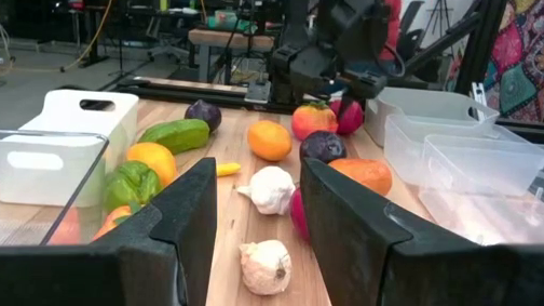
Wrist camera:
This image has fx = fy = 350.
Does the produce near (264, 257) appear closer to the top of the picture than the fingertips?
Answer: No.
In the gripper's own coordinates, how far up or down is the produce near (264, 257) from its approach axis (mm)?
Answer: Down 159 millimetres.
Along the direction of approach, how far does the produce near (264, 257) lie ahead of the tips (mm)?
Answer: Approximately 141 millimetres.
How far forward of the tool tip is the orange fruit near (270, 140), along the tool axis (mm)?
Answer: Approximately 385 millimetres.
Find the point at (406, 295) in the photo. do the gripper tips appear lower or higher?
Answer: Higher.
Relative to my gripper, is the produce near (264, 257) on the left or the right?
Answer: Right.
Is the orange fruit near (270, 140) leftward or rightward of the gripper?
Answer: Right.
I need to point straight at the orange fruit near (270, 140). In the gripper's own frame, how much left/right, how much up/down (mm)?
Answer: Right 54 millimetres, down 158 millimetres.
